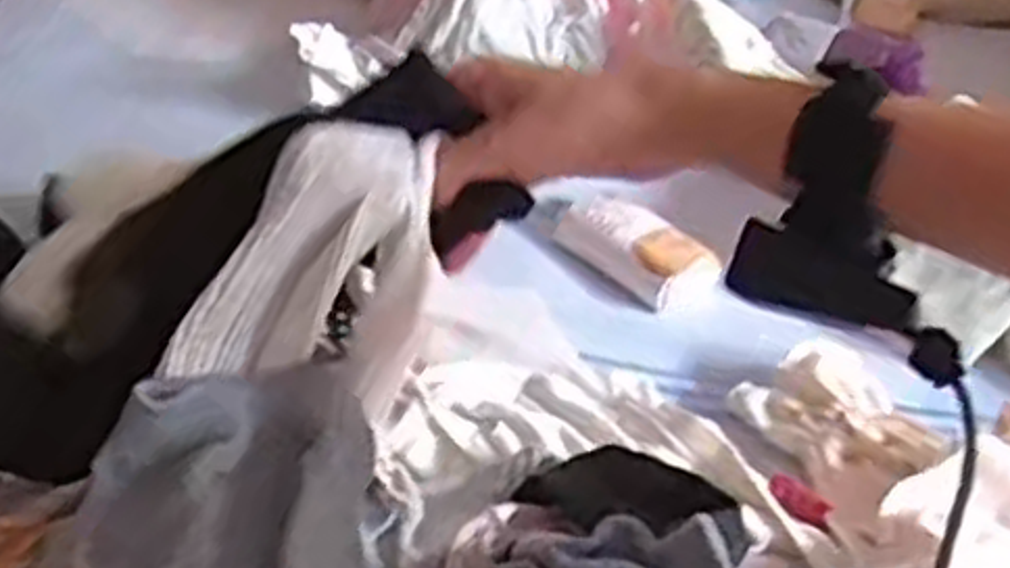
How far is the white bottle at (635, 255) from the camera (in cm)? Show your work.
Opposite edges: (564, 202), (706, 296)
Actual size ~ 10.3 cm
Size in the image = sqrt((706 - 564)**2 + (296 - 202)**2) = 170 px
Focal length ~ 1300 px
Distance from the camera = focal length * actual size / size in the image = 1300 * 10.3 / 170 = 78.8 cm
